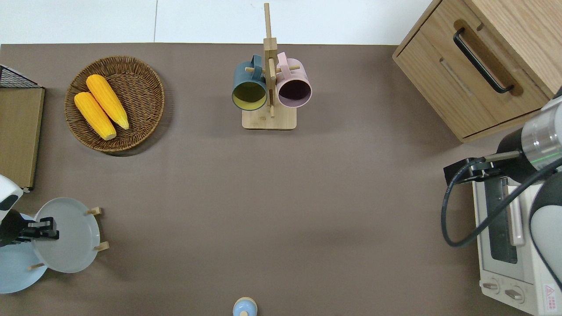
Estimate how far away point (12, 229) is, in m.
0.570
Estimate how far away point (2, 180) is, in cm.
54.6
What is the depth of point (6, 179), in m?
0.549
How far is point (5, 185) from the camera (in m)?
0.541
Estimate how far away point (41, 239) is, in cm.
70.2
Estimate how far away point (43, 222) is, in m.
0.623
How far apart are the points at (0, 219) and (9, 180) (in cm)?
6.9
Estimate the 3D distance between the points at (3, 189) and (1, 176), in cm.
3.3
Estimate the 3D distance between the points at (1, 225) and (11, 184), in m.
0.076
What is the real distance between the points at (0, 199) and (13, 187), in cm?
2.6
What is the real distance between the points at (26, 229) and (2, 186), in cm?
11.0
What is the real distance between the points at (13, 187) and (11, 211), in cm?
7.2
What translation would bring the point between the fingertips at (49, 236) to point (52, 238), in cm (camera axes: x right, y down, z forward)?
2.2, -0.2, -1.9
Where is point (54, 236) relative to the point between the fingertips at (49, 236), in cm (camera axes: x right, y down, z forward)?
2.3, -0.6, -1.8
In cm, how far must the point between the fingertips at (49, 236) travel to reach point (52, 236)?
3.2
